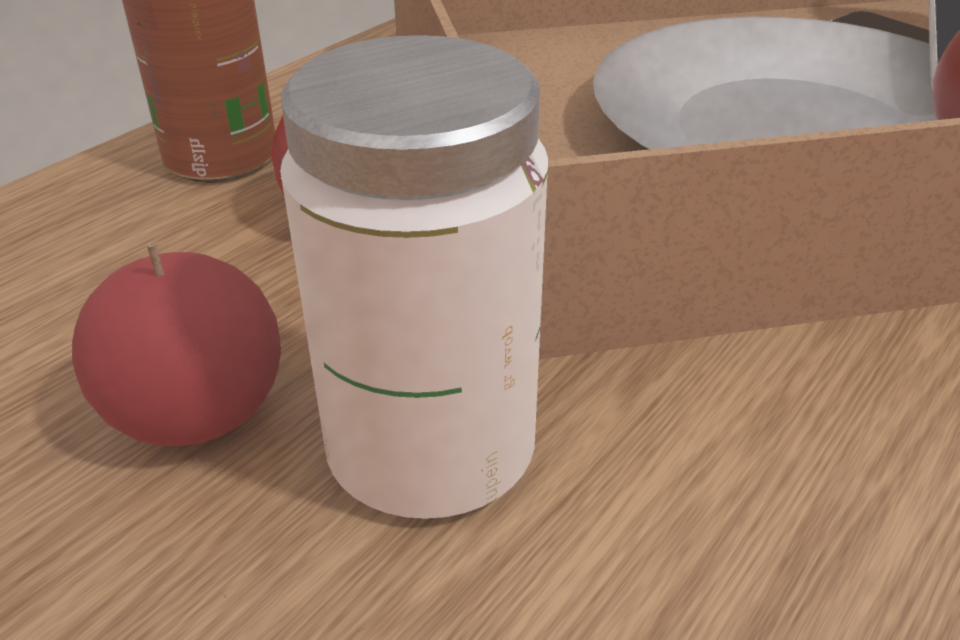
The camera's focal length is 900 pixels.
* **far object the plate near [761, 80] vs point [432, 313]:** the plate near [761, 80]
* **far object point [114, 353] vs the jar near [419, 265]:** point [114, 353]
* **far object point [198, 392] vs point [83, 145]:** point [83, 145]
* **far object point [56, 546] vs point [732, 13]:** point [732, 13]
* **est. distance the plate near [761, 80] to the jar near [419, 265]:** 34 cm
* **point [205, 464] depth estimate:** 27 cm
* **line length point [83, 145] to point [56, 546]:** 180 cm
